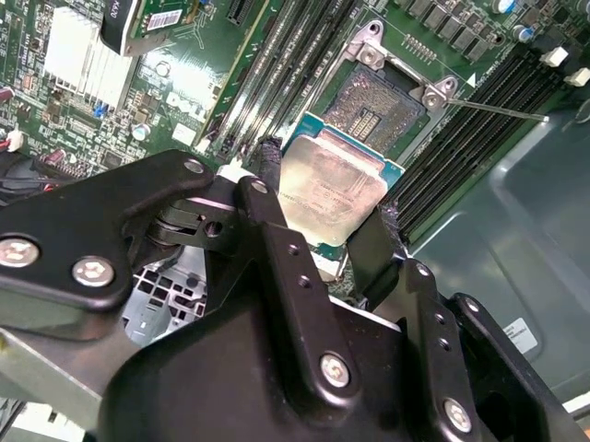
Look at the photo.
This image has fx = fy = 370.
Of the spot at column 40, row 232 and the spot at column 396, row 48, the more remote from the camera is the spot at column 396, row 48.
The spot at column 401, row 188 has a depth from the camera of 25.4 centimetres.
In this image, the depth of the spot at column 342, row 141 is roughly 13.7 centimetres.
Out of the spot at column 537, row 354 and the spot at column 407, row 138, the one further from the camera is the spot at column 407, row 138.
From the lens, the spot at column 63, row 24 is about 19.7 centimetres away.
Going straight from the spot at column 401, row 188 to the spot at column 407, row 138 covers 3.7 centimetres.
